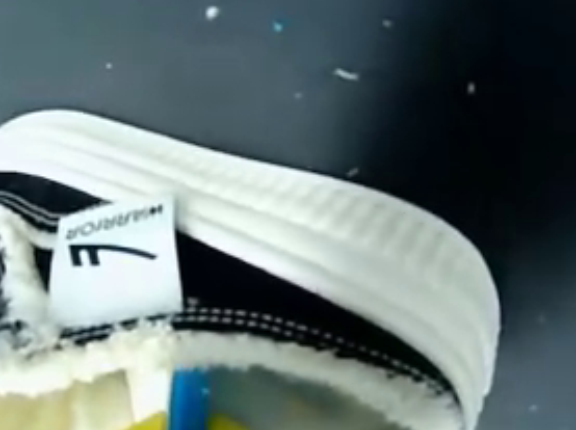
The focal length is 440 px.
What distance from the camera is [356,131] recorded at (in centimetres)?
11.0

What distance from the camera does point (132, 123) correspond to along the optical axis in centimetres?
14.6

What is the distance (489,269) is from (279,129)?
2.74 inches

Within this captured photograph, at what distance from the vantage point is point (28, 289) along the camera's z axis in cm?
11.4

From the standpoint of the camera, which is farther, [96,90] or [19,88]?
[19,88]

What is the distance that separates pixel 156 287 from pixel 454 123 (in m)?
0.08

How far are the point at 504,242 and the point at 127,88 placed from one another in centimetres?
12.5

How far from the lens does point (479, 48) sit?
8.3 centimetres

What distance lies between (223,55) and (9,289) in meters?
0.10

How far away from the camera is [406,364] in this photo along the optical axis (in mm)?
88

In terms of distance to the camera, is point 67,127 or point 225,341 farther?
point 67,127

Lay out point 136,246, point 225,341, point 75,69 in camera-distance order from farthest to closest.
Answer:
point 75,69 → point 136,246 → point 225,341

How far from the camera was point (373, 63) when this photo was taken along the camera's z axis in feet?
0.32

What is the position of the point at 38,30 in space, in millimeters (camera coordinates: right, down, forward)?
(-91, -75, 138)

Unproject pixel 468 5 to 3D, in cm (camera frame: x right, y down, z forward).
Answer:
(4.0, -4.3, 7.9)

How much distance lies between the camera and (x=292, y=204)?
115mm

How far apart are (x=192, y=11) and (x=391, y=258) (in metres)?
0.08

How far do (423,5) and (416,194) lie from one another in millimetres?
48

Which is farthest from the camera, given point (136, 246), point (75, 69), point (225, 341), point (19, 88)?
point (19, 88)

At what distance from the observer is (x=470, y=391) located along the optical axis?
9.1cm

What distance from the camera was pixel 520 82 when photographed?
0.270 ft

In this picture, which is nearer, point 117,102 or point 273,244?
point 273,244

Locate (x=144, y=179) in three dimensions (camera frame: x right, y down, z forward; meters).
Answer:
(-0.045, -0.011, 0.132)
